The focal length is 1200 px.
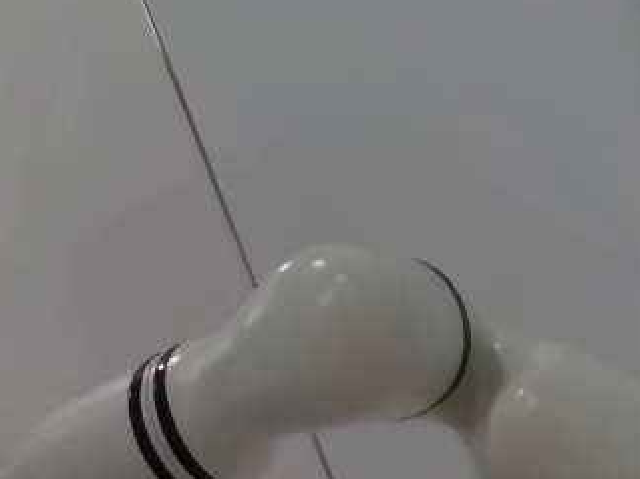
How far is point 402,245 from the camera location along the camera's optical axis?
37.79 inches

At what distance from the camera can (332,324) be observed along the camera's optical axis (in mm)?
405

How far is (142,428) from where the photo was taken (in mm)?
431

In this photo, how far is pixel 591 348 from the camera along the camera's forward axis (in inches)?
37.83

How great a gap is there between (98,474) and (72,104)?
0.559 metres

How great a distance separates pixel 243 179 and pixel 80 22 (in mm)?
182

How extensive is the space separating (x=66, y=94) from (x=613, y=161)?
44.5 cm

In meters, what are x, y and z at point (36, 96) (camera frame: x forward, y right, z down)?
(0.939, -0.222, -0.113)

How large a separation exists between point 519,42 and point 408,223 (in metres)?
0.184

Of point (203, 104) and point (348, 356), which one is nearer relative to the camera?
point (348, 356)

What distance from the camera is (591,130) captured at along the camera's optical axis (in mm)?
1007

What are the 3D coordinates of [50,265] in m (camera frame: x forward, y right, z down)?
(0.908, -0.205, 0.020)

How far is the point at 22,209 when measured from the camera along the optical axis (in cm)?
91.5

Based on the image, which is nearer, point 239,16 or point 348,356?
point 348,356

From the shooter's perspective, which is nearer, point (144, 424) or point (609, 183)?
point (144, 424)

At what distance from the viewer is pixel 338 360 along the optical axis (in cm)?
40.5

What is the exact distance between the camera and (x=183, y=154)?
94.8cm

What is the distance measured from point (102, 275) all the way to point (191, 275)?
0.069 m

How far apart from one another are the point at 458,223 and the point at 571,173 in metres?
0.104

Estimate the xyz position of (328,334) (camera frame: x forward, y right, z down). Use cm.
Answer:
(40.5, 0.3, 3.2)

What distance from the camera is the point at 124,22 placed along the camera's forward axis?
96.6 centimetres
